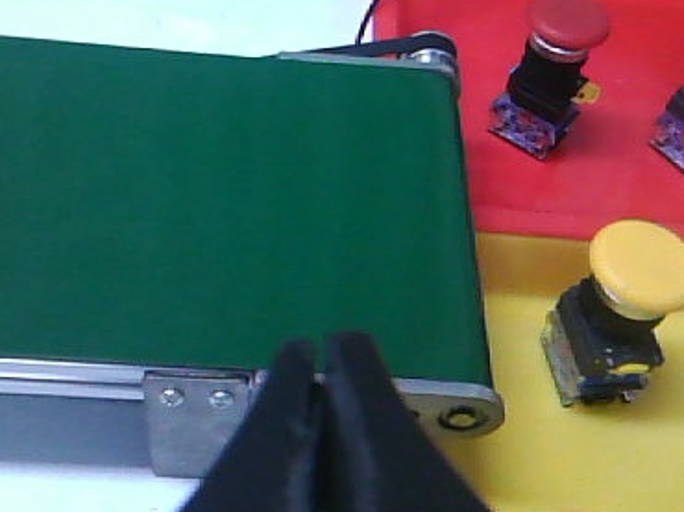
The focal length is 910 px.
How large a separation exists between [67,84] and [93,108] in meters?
0.017

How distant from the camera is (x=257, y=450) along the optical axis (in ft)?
0.285

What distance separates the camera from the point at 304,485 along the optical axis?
82 mm

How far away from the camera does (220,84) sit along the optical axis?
363 mm

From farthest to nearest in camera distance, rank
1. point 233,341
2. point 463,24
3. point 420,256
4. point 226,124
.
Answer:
1. point 463,24
2. point 226,124
3. point 420,256
4. point 233,341

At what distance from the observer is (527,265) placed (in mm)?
390

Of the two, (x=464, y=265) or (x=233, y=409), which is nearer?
(x=233, y=409)

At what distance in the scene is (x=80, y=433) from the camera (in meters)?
0.328

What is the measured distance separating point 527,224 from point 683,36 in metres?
0.216

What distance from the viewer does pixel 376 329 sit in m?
0.303

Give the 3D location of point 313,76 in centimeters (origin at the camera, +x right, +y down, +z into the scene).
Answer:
(-1.2, -7.4, 37.2)

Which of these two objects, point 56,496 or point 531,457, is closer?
point 56,496

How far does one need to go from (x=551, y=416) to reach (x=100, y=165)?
198 millimetres

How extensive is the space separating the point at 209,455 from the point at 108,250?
7.9 centimetres

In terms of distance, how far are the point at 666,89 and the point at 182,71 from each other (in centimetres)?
27.3

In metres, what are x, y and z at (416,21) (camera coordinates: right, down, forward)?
(0.043, -0.133, 0.507)

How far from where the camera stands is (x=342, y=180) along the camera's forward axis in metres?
0.341

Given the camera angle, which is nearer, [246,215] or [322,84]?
[246,215]

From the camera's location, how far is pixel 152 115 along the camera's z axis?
34.9cm

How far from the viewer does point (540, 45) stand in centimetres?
40.4

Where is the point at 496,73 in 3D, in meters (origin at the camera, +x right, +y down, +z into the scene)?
(0.084, -0.099, 0.488)

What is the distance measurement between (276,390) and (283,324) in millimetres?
203

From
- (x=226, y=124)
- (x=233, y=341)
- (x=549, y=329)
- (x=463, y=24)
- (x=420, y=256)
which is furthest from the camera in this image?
(x=463, y=24)
